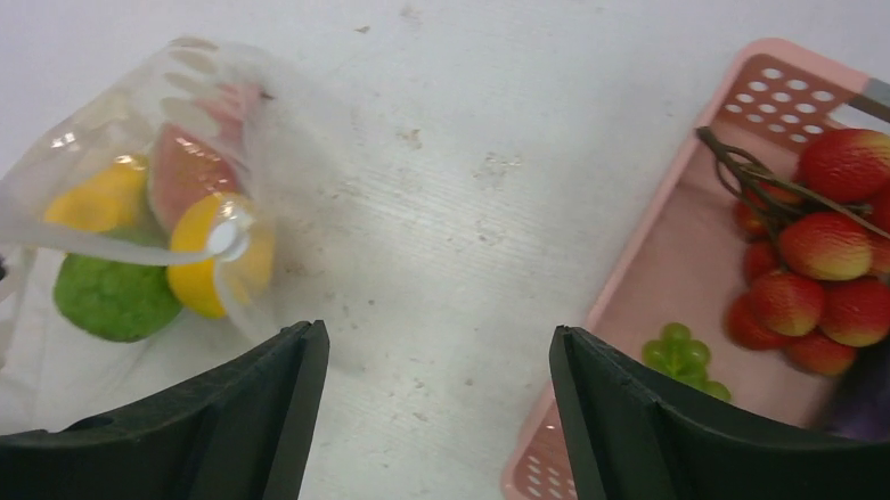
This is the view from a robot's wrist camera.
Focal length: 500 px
Estimate the camera's range to the green bumpy fruit at pixel 116,300. (Unit: centimetres)
=> 30.1 cm
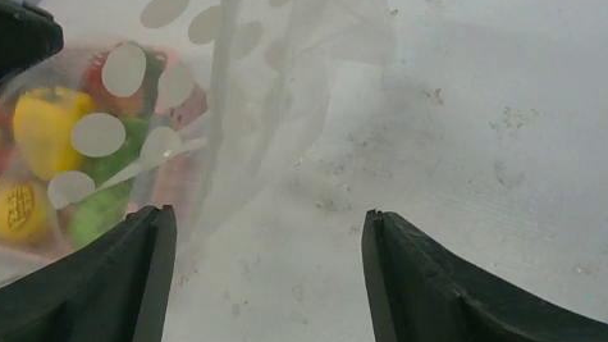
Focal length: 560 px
Estimate the camera's range to the bag at pixel 99,155. (Unit: centimetres)
=> 53.0 cm
